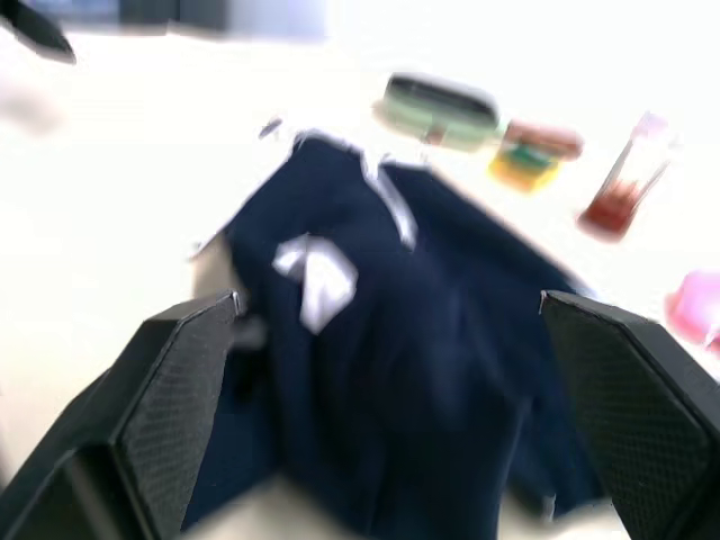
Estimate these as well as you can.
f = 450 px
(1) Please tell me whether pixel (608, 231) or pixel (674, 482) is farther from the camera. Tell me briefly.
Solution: I'd go with pixel (608, 231).
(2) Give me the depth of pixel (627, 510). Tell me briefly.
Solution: Its depth is about 0.069 m.
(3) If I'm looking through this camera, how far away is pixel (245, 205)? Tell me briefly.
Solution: Depth: 0.273 m.
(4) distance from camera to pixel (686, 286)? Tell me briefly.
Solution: That's 0.368 m.
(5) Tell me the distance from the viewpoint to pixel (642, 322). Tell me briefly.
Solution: Looks like 0.074 m.
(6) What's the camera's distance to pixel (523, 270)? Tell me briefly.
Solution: 0.306 m, roughly.
